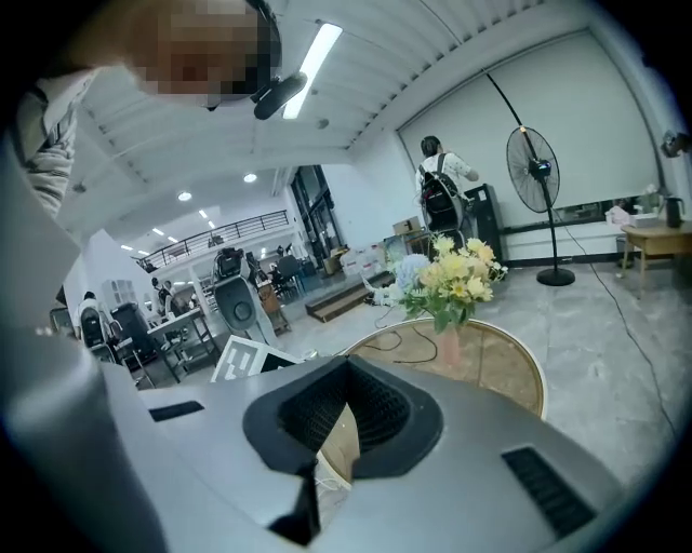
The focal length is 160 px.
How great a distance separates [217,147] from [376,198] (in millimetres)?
2834

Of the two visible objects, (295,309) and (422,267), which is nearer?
(422,267)

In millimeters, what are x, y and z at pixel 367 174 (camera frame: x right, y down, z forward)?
(392, -2031, 2958)

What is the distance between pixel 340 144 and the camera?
2.688m

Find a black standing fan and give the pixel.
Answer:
(533, 163)

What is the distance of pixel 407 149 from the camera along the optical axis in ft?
7.460

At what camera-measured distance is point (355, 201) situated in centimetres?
355.9

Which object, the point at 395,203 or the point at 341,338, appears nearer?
the point at 341,338

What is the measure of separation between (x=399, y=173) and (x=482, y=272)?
9.343 ft

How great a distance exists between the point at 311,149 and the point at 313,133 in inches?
16.22

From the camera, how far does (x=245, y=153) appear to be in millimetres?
1974

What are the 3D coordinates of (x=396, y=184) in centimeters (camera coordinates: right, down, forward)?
(85.1, -159.8, 257.2)

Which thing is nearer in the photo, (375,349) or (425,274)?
(425,274)

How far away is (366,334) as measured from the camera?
145.2 cm

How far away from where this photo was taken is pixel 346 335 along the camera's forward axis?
1550mm

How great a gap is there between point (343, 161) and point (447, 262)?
11.867 feet

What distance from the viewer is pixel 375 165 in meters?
2.718

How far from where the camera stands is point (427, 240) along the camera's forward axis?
6.364 feet
